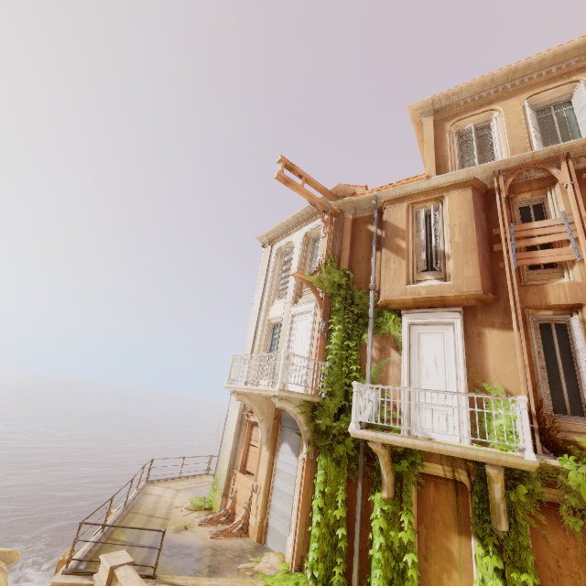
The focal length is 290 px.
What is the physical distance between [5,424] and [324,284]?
3761 inches

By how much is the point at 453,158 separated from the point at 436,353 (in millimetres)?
7238

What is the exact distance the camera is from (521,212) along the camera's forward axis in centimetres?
923

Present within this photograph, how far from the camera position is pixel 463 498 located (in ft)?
23.0

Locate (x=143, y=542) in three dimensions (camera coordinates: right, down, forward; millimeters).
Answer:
(-4435, 7391, 8680)

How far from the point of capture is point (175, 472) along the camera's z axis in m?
50.3

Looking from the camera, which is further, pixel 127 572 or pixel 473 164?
pixel 473 164

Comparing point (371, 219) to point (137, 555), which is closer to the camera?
point (137, 555)

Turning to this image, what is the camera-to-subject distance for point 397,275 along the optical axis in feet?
31.2

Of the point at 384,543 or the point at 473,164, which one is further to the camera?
the point at 473,164

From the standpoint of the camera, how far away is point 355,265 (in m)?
11.1

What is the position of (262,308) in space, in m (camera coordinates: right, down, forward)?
(-1.55, 0.76, 14.81)

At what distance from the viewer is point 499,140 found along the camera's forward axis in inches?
397

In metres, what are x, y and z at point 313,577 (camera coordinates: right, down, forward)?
(0.53, 7.29, 7.52)

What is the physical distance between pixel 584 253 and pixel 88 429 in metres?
101

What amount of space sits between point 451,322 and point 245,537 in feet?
32.3

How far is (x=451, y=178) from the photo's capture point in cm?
998

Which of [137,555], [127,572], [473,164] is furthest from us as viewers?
[473,164]

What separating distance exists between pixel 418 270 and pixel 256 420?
27.7ft

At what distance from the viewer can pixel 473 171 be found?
9609 mm

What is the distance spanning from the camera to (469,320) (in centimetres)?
843

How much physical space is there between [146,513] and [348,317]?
1026 cm

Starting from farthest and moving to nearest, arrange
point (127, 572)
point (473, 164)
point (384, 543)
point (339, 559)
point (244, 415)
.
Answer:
point (244, 415), point (473, 164), point (339, 559), point (384, 543), point (127, 572)
